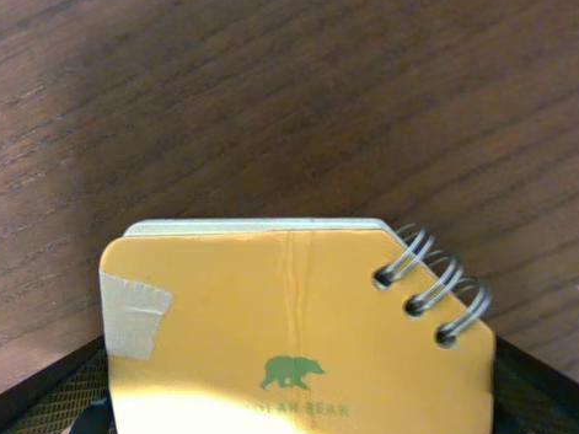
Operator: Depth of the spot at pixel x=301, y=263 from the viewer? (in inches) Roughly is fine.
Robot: About 3 in
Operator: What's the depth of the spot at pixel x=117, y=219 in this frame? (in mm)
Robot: About 97 mm
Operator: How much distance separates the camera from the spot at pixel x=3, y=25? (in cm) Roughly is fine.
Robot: About 9 cm
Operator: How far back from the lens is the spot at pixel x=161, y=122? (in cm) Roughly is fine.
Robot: About 9 cm
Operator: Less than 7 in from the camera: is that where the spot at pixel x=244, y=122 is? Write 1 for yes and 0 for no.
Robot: 1
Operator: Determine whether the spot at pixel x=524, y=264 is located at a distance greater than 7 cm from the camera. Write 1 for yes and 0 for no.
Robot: 1
